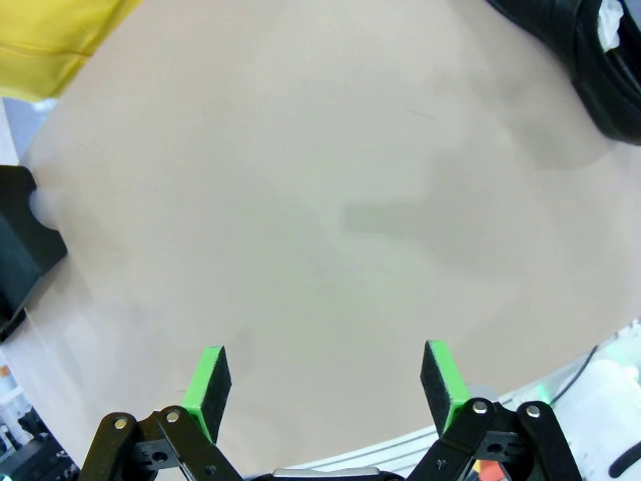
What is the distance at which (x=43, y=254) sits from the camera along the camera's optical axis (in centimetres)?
39.1

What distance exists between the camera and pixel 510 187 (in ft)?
0.955

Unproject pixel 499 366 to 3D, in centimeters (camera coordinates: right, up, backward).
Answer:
(18.5, -12.3, -33.1)

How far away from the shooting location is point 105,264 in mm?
419

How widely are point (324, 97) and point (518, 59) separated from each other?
0.602ft

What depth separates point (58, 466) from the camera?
1.808 meters

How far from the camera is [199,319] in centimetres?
40.0

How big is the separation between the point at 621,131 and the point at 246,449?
1.821 ft

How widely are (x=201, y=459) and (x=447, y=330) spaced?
0.304m

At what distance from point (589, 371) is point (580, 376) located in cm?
1.6

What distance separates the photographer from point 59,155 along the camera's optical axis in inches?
15.84

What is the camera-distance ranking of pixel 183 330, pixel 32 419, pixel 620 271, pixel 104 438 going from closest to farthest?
pixel 104 438, pixel 620 271, pixel 183 330, pixel 32 419

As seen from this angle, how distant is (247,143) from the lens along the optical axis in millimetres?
338

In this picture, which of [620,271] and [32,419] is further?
[32,419]

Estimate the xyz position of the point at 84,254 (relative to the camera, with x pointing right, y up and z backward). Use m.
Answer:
(-0.322, -0.009, -0.426)

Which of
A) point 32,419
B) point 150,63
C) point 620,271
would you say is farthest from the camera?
point 32,419

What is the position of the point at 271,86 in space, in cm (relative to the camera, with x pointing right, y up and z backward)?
(-4.5, 15.1, -31.9)

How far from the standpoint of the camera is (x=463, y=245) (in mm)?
313

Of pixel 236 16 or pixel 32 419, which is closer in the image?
pixel 236 16

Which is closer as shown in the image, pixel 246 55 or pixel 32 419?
pixel 246 55

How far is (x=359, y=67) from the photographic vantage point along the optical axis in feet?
0.976

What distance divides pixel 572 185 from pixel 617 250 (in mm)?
86

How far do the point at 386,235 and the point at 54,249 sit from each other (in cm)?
43.7
